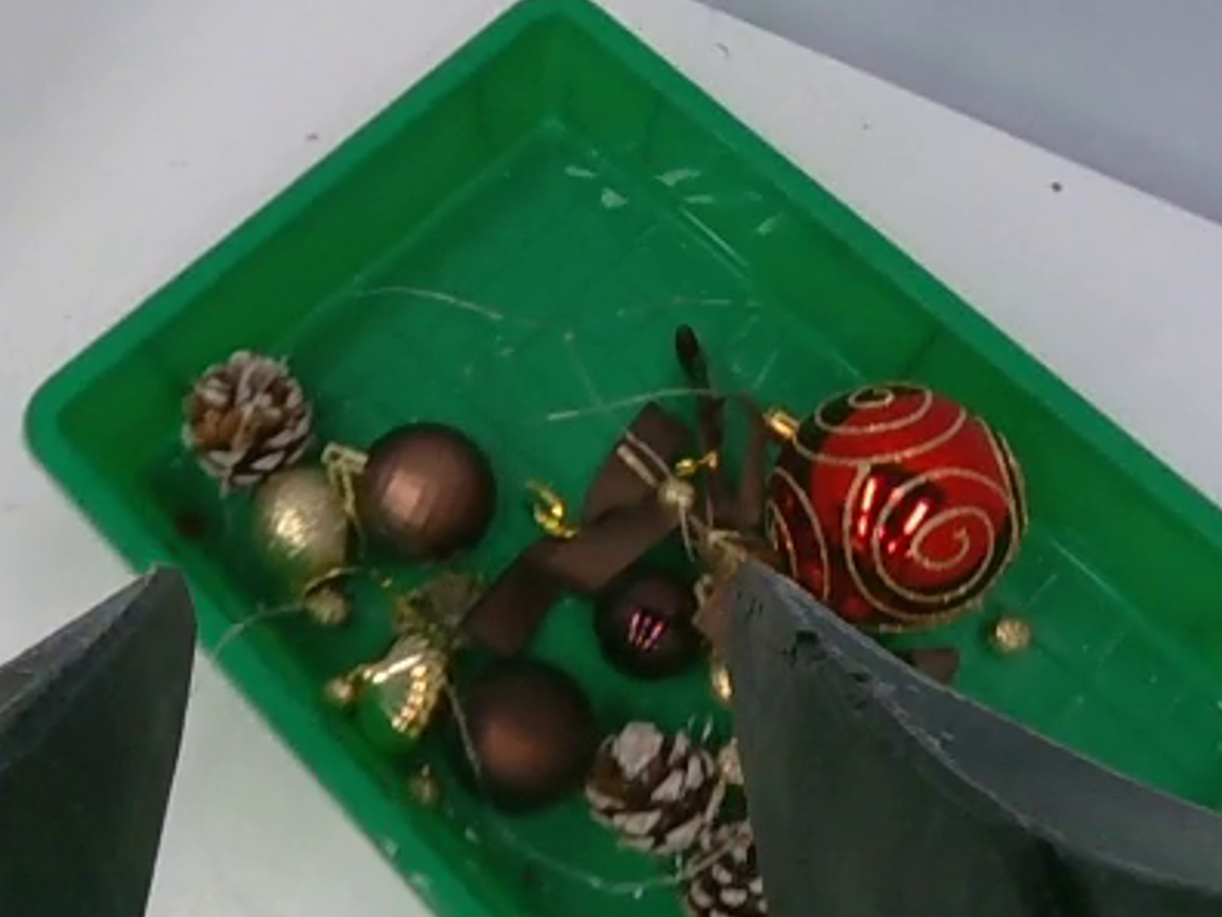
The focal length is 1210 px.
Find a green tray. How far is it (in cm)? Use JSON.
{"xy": [556, 180], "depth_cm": 47.0}
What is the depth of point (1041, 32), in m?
0.436
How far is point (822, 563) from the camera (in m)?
0.362
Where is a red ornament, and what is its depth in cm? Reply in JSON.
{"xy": [899, 495], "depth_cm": 34.9}
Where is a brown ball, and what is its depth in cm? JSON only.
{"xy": [424, 495], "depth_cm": 38.4}
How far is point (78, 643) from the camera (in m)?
0.114
